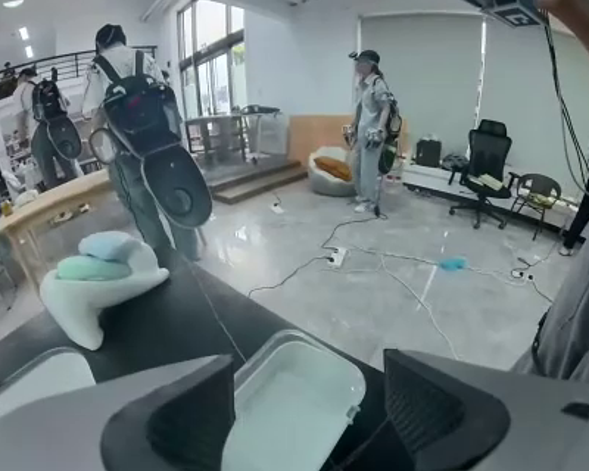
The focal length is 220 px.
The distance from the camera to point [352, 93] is 2.87 m.
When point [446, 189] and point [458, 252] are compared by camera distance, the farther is point [446, 189].
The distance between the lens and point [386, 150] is 1.99 m.
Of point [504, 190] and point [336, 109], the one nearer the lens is point [504, 190].
